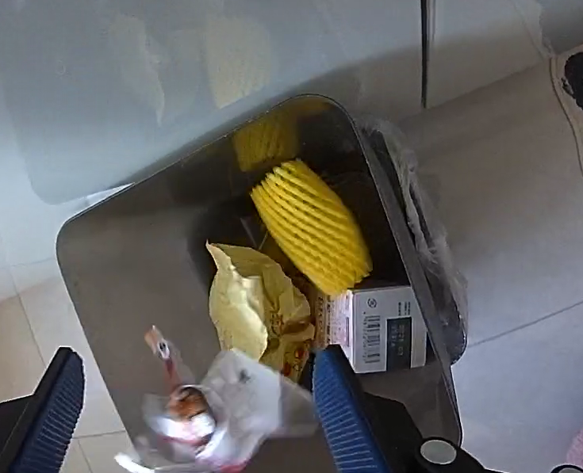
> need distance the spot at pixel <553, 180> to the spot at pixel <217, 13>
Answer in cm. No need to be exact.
52 cm
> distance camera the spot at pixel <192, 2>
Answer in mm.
111 mm
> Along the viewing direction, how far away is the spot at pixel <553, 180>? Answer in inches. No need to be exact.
21 in
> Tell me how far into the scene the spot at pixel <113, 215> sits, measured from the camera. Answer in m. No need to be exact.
0.29 m
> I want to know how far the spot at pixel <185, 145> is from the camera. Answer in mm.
240 mm
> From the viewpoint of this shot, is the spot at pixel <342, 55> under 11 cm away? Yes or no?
No
